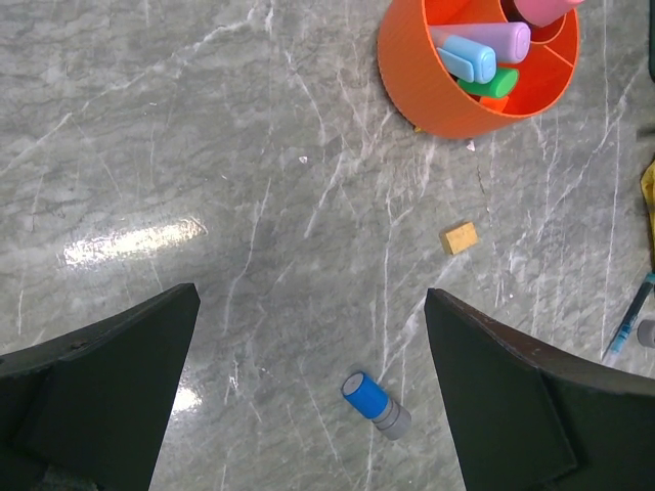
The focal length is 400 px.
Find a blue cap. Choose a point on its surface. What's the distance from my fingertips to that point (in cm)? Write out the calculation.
Where the fingertips would meet: pixel (310, 295), depth ~ 14.9 cm
Blue cap: pixel (360, 391), depth ~ 32.9 cm
Forward = object depth - fingertip depth = 32.9 - 14.9 = 18.0 cm
Right of the fingertips ~ 3.4 cm
Down from the fingertips ~ 10.0 cm
Straight-line distance = sqrt(forward**2 + right**2 + down**2) = sqrt(18.0**2 + 3.4**2 + 10.0**2) = 20.9 cm
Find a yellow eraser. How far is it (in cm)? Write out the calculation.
Position in the image: (457, 239)
Edges: (443, 246), (475, 231)
Size in the image = sqrt((475 - 443)**2 + (246 - 231)**2) = 35 px
Actual size ~ 3.5 cm
Depth = focal length * actual size / size in the image = 400 * 3.5 / 35 = 40.0 cm
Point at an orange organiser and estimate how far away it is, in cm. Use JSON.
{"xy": [422, 87], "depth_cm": 30.8}
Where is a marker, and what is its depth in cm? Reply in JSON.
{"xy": [467, 58], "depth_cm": 25.6}
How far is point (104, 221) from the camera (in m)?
0.293
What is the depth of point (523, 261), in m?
0.421
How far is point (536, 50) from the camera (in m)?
0.316
